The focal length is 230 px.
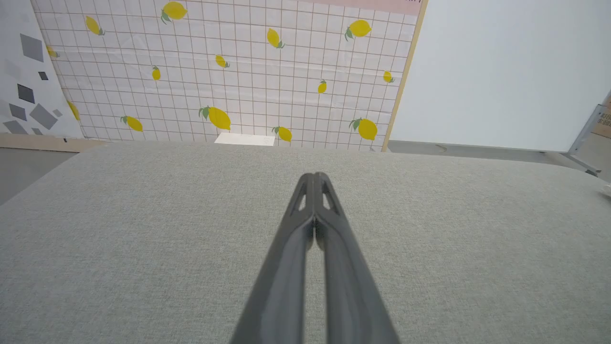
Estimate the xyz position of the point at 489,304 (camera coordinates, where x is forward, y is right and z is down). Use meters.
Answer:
(0.207, 0.172, 0.131)

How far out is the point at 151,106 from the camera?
0.882 m

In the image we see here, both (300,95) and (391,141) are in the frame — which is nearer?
(300,95)

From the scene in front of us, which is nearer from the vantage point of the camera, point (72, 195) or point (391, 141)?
point (72, 195)

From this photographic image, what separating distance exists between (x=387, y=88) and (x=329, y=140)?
0.298 metres

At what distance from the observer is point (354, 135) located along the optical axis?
964mm

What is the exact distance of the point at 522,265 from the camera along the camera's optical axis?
0.799 ft

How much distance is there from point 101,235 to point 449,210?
41.8 cm

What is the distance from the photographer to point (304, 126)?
0.940m

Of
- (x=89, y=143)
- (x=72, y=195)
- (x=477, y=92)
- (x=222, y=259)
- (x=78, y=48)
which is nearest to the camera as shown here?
(x=222, y=259)

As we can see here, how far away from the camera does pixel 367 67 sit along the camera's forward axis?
0.824 metres

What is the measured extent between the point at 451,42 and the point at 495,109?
42.6 cm

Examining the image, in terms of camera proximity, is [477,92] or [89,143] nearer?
[89,143]

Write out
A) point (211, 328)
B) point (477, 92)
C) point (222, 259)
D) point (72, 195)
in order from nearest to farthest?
point (211, 328) → point (222, 259) → point (72, 195) → point (477, 92)

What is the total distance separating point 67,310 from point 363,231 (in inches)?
10.96

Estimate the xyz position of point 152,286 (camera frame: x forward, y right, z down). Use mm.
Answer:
(198, -132, 107)

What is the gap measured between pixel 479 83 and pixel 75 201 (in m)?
1.376

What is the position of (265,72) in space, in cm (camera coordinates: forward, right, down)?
(82.5, -13.8, -32.4)

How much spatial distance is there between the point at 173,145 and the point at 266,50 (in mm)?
513

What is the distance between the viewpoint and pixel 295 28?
75.5 centimetres

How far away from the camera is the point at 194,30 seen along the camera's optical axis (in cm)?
74.9

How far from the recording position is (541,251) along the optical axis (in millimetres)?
262

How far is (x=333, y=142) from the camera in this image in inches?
38.50
